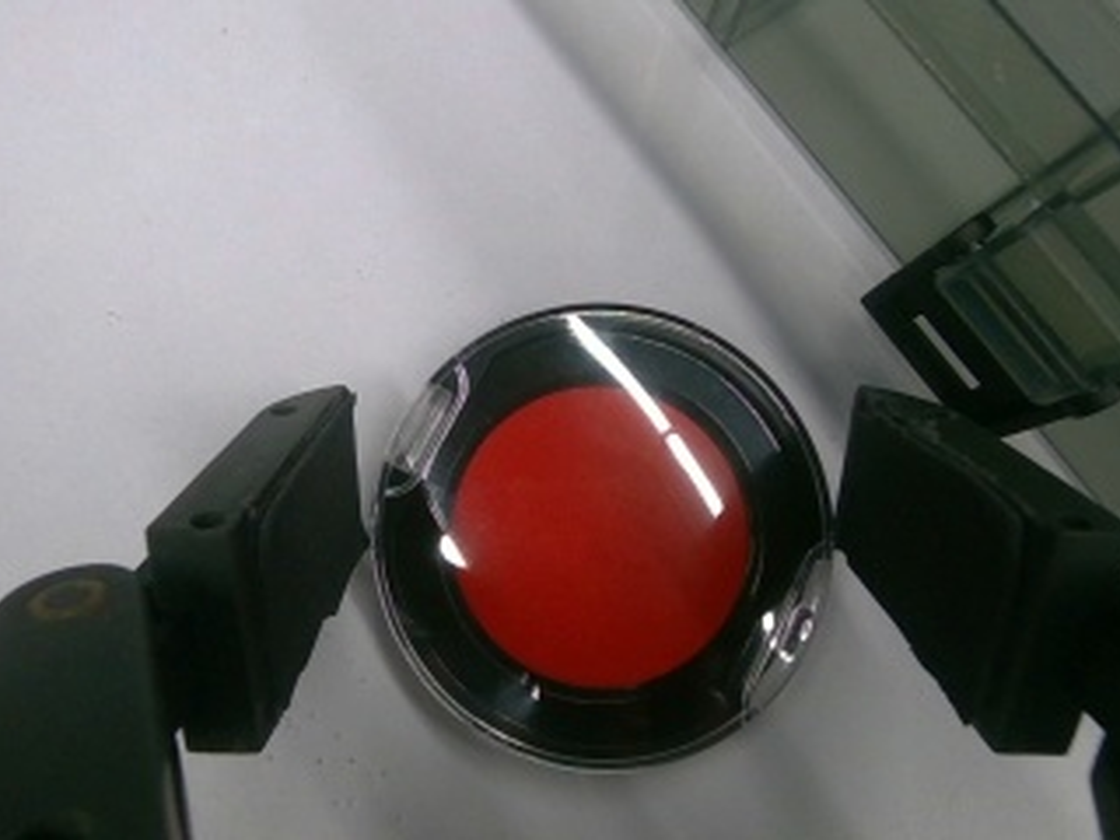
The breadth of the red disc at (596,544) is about 4.0 centimetres.
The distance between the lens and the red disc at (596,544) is 10.2 centimetres.
